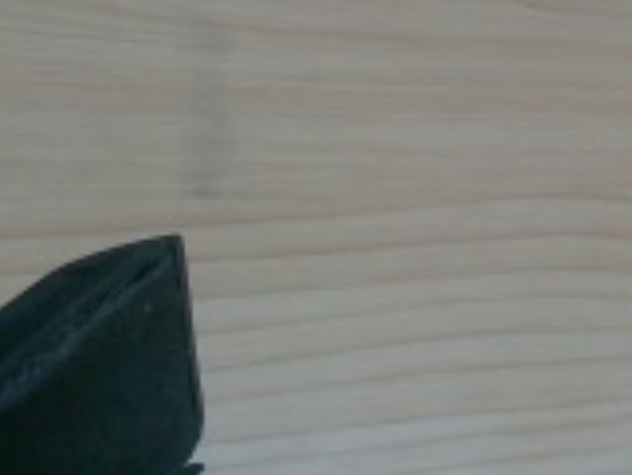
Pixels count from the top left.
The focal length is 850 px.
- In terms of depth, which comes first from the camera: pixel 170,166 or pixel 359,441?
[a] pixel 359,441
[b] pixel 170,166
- [a]
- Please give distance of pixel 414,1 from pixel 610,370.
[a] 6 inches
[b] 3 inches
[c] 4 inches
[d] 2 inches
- [a]
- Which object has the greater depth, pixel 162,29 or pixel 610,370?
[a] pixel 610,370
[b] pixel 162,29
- [b]
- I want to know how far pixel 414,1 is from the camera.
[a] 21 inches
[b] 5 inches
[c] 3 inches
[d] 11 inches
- [d]
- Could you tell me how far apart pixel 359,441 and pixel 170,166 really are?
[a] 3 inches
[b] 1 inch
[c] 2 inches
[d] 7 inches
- [a]
